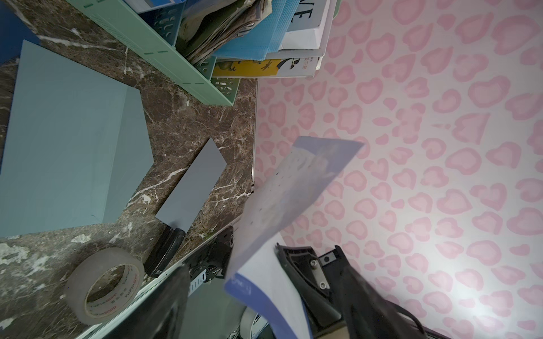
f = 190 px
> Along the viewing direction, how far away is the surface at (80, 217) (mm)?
291 millimeters
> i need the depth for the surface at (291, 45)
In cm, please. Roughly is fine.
33 centimeters
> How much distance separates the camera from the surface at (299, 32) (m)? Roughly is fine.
0.29 meters
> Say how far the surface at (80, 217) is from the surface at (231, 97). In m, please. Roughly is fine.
0.33 meters
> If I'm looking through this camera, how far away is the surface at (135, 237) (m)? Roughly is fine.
0.37 meters
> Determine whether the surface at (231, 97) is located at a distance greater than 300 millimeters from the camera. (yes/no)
yes
